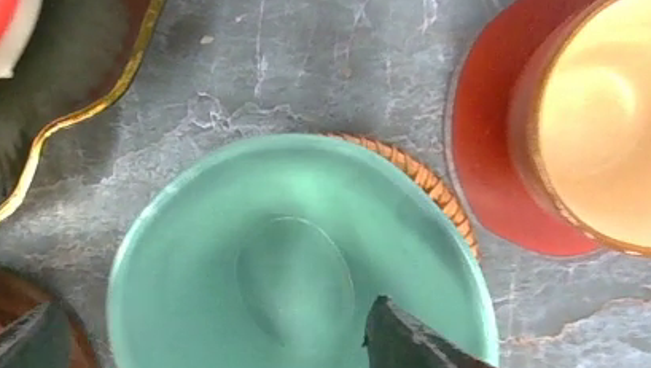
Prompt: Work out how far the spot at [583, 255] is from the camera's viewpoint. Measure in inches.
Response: 9.1 inches.

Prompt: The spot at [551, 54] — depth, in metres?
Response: 0.168 metres.

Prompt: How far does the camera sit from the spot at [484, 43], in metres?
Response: 0.223 metres.

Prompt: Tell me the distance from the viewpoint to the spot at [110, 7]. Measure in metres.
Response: 0.184 metres.

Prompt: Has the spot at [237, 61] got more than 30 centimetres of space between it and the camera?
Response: No.

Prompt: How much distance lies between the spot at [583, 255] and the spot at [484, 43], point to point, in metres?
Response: 0.074 metres.

